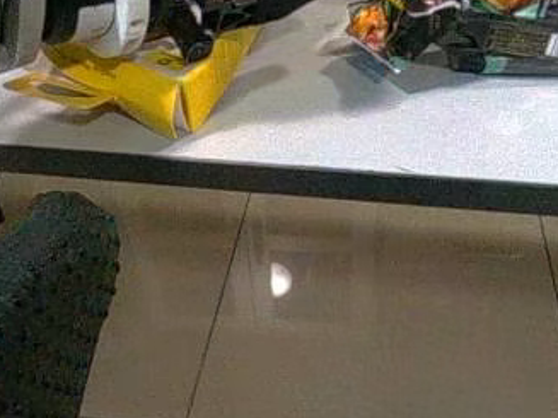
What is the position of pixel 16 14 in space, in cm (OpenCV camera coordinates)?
(-8.3, -6.2, 21.7)

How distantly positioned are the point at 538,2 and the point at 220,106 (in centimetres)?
14.2

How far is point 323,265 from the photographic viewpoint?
109.1 centimetres

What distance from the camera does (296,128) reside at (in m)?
0.283

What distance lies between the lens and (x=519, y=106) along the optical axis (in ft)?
0.931

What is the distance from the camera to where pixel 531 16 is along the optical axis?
28.0cm

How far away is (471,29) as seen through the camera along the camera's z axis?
11.12 inches

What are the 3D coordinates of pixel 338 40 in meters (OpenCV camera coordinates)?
(0.030, -0.084, 0.335)

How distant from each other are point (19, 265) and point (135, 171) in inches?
8.01

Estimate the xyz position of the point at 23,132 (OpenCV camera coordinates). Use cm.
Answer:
(-10.7, -3.3, 29.2)

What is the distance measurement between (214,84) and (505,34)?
4.94 inches

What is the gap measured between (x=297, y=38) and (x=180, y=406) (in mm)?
691

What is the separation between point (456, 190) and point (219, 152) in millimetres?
93

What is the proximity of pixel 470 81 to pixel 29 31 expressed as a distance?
0.602 feet

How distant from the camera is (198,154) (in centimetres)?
27.2

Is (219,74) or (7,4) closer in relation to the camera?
(7,4)

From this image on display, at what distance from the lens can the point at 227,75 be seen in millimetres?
302

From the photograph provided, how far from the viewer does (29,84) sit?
1.001ft

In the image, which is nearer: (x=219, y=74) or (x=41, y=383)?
(x=41, y=383)

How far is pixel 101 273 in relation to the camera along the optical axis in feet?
0.312

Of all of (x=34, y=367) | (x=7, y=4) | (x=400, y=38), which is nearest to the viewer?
(x=34, y=367)

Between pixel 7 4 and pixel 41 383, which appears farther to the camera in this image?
pixel 7 4

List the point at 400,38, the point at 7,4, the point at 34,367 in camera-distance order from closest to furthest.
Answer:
the point at 34,367
the point at 7,4
the point at 400,38
